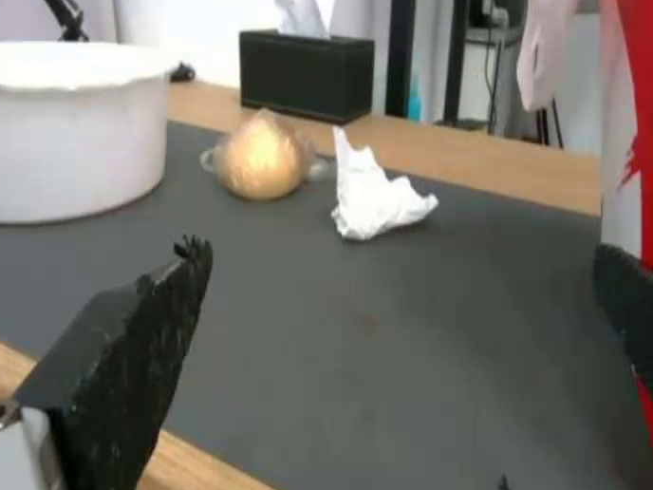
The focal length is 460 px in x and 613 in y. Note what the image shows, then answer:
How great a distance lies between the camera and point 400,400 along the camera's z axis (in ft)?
0.852

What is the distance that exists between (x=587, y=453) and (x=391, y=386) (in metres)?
0.107

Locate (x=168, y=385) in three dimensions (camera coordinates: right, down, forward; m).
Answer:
(-0.034, 0.023, 0.103)

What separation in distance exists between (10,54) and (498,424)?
1.857 ft

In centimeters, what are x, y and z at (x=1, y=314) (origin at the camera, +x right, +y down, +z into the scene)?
(-21.8, 3.6, 33.1)

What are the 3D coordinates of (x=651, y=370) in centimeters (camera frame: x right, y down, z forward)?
(7.0, 2.0, 9.4)

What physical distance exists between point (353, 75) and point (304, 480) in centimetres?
62.1

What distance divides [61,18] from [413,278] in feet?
2.823

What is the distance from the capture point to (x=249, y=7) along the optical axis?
0.929 metres

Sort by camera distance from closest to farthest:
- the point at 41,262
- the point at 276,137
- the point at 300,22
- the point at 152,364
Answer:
the point at 152,364 → the point at 41,262 → the point at 276,137 → the point at 300,22

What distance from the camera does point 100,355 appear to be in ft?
0.273

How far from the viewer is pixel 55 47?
55.4 centimetres

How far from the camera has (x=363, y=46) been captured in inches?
31.04

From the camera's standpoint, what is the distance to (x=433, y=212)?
0.473 meters

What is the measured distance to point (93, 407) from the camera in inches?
3.11

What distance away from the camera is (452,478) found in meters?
0.217

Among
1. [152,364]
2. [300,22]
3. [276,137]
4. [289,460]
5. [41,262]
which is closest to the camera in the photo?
[152,364]

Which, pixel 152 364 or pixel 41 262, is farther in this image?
pixel 41 262

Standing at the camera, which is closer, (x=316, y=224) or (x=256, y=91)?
(x=316, y=224)

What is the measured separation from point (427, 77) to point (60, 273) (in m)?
1.236

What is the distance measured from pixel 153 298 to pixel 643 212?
19.6 cm

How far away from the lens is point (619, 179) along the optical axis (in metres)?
0.209

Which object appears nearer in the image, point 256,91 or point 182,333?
point 182,333
